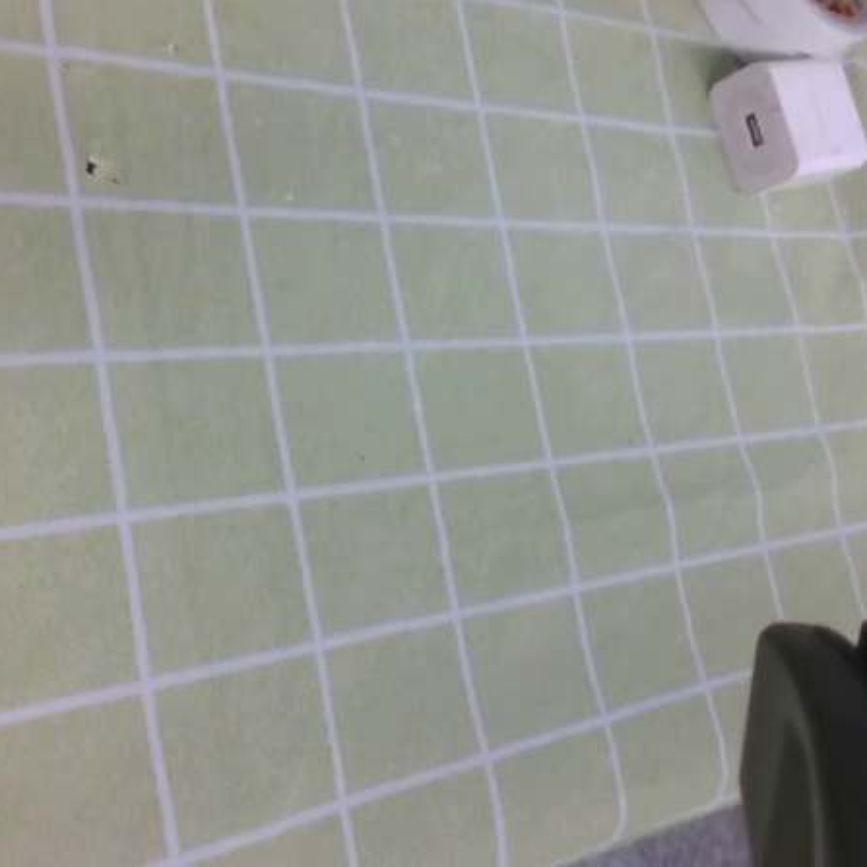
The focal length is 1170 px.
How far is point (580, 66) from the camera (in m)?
0.420
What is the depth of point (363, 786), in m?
0.301
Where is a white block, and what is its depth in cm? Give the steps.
Pixel: (786, 115)
Edges: (723, 141), (854, 102)
Apparent span = √((854 − 723)² + (141 − 102)²) = 137 px
Actual span ≈ 5.6 cm
Distance = focal length × actual span / apparent span = 1170 × 5.6 / 137 = 47.8 cm
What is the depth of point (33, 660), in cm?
26.1
